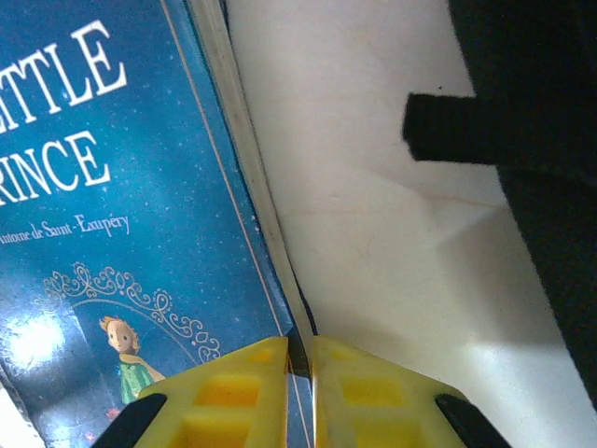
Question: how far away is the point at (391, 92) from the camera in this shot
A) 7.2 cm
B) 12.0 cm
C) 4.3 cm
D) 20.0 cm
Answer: A)

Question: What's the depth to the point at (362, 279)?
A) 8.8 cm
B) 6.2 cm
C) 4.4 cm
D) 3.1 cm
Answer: A)

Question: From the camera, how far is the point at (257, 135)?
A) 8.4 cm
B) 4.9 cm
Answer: A)

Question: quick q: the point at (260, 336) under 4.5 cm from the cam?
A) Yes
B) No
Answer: B)

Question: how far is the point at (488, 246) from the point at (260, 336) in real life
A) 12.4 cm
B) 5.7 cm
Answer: B)

